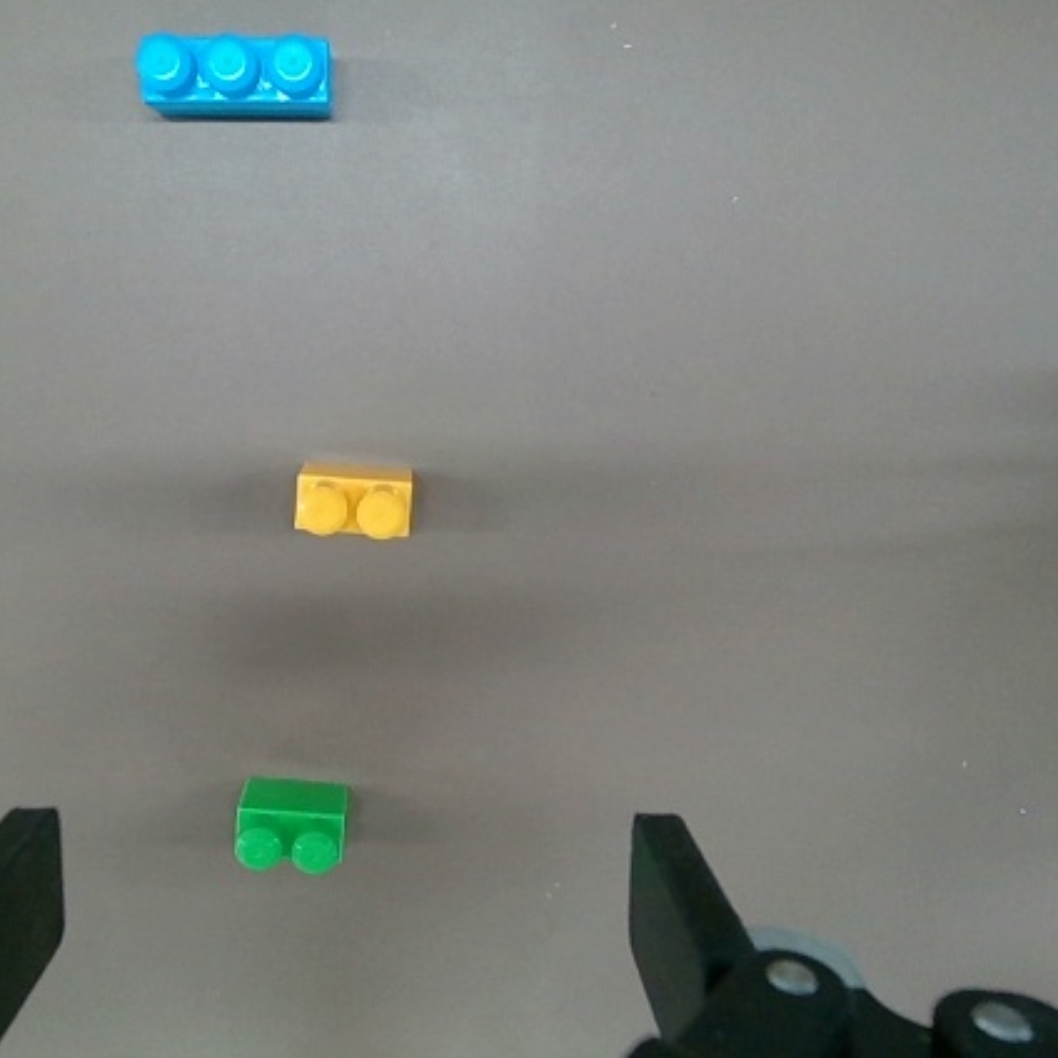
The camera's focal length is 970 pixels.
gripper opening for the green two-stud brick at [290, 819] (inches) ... 1.7
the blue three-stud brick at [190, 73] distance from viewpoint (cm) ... 47.9
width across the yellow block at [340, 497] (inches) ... 1.4
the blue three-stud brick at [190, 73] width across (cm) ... 3.9
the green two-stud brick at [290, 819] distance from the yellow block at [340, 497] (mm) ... 198
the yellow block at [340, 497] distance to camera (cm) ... 52.0
